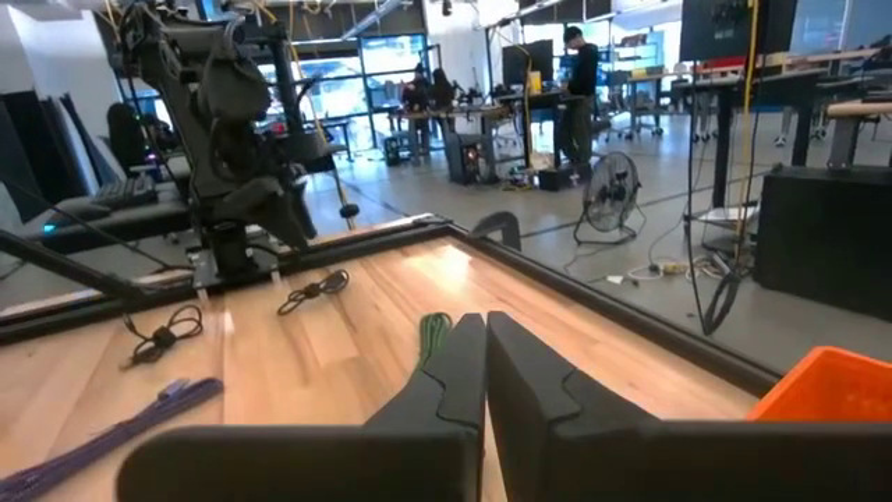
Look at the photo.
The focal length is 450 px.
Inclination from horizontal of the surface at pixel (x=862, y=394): 81°
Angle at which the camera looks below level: 21°
